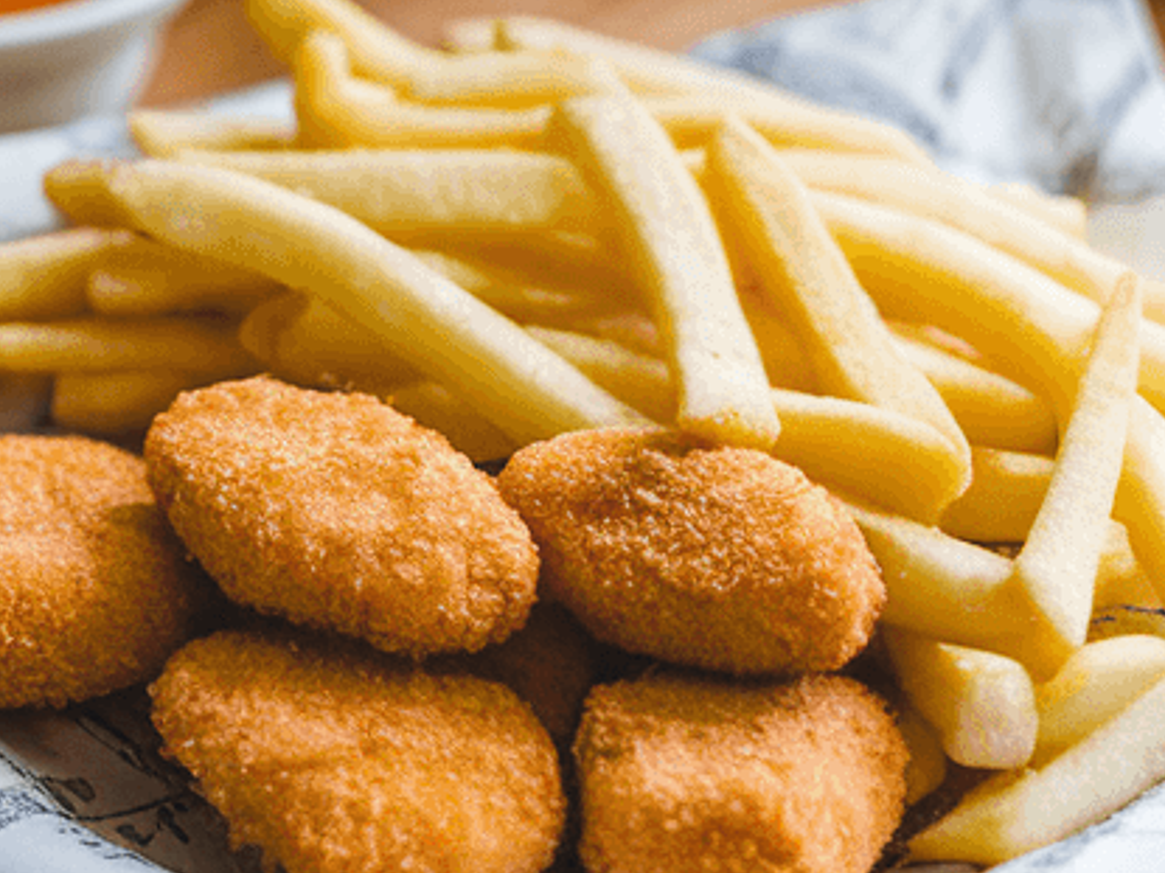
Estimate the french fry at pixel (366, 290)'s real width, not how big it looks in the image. ~1 centimeter
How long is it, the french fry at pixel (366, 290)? ~7 centimeters
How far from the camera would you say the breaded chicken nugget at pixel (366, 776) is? ~66 centimeters
